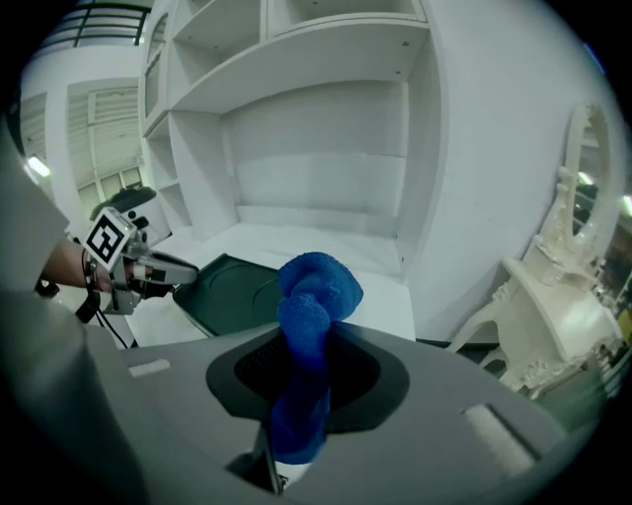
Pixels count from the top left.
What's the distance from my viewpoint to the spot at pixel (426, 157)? About 0.223m from the camera.
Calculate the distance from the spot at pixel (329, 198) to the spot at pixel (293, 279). Straight line: 0.471m.
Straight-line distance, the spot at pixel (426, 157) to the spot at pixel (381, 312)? They're about 0.315m apart.
